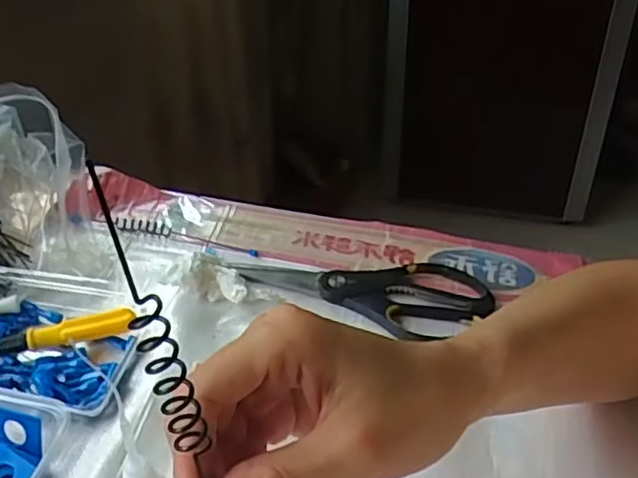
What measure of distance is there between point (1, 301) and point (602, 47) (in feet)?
6.23

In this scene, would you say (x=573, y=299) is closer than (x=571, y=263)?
Yes

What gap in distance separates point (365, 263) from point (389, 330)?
87 mm

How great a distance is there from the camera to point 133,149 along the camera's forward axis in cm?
187.8

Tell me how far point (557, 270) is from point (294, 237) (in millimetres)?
229

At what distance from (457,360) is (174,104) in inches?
63.39

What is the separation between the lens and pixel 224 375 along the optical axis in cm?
22.9

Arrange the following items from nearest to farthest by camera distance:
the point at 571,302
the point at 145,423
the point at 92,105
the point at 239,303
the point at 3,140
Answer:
the point at 571,302, the point at 145,423, the point at 239,303, the point at 3,140, the point at 92,105

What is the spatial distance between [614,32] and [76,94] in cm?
157.4

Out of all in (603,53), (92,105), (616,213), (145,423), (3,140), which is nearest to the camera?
(145,423)

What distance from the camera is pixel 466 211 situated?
2169 mm

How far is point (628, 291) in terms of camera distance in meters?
0.41

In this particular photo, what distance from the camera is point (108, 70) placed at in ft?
5.28

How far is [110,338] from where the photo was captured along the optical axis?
1.607 feet

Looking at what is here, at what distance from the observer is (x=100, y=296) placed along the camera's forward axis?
51.2 centimetres

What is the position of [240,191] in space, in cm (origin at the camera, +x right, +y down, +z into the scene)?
(-26.8, -16.2, 216.0)

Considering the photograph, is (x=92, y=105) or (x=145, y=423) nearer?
(x=145, y=423)

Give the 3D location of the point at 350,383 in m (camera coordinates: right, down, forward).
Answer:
(0.011, 0.053, 0.241)

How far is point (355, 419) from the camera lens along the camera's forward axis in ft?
0.77

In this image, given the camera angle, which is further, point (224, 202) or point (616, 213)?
point (616, 213)

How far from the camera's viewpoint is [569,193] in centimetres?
214.9

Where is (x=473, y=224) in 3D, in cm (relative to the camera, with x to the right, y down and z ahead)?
(50.3, -5.0, 217.8)

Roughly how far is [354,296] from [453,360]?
249mm
